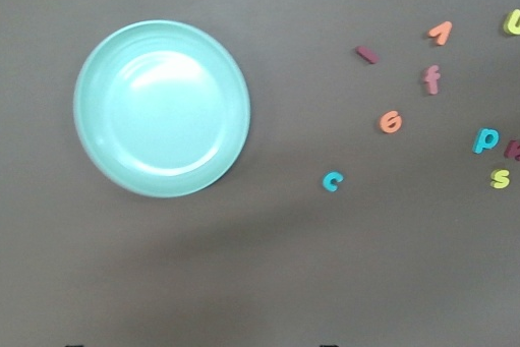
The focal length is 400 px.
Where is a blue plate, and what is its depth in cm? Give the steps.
Pixel: (162, 99)
Edge pixels: (162, 20), (162, 196)
Size in the image = 196 - 20 = 176 px
True size ≈ 19.8 cm
Depth = focal length · true size / size in the image = 400 · 19.8 / 176 = 45.0 cm
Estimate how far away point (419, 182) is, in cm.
51.0
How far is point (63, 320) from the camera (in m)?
0.545
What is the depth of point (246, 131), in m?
0.458
